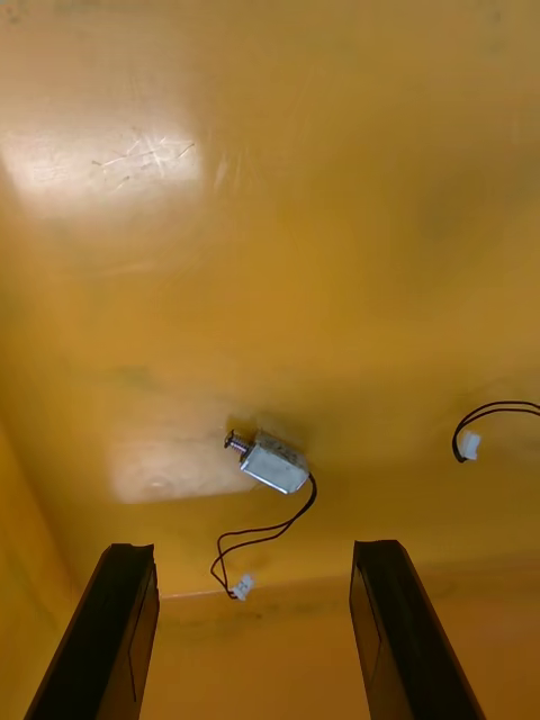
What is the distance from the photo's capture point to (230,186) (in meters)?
0.12

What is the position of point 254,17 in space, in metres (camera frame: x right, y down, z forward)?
(-0.001, -0.081, 0.107)

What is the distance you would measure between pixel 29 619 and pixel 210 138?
16.9 centimetres

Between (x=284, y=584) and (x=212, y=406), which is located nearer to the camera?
(x=212, y=406)

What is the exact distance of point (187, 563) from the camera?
0.570 feet

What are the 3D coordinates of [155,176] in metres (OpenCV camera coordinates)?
(-0.028, -0.048, 0.121)

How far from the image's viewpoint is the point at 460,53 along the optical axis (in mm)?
109

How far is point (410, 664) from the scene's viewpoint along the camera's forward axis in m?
0.07

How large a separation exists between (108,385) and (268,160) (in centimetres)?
8.6

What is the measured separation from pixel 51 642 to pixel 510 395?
18.5 cm

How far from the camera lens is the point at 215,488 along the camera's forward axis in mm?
160

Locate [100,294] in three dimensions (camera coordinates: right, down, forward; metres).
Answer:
(-0.048, -0.017, 0.133)

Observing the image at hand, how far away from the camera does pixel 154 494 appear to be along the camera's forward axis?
0.529 feet

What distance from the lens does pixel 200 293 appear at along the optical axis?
133 mm

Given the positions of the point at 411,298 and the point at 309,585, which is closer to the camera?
the point at 411,298

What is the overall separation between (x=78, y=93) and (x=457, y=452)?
6.08 inches

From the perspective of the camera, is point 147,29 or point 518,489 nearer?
point 147,29

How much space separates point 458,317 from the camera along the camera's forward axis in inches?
5.29

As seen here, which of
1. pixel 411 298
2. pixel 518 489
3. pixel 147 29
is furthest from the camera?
pixel 518 489

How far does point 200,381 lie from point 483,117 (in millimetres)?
109

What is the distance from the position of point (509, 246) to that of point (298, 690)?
6.12 inches

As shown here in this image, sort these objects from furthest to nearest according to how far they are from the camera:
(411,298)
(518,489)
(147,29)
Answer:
1. (518,489)
2. (411,298)
3. (147,29)

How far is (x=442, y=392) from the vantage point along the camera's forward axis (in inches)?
5.66
